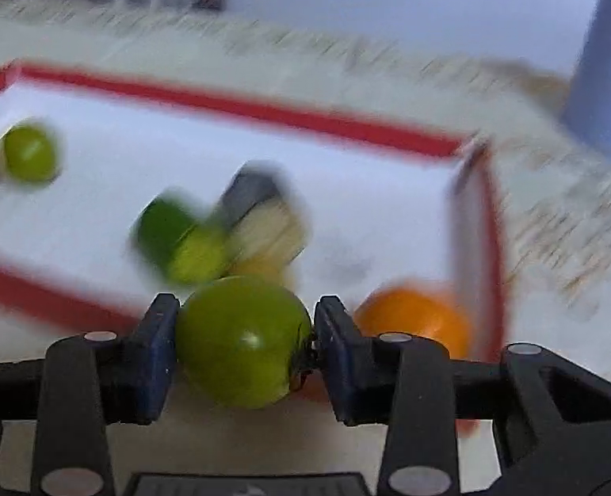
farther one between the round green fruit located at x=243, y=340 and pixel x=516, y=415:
round green fruit located at x=243, y=340
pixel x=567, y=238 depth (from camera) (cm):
34
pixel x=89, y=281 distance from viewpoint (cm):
25
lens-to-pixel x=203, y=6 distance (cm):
135
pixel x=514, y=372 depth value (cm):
9
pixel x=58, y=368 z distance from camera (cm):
8
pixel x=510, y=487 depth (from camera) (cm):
6
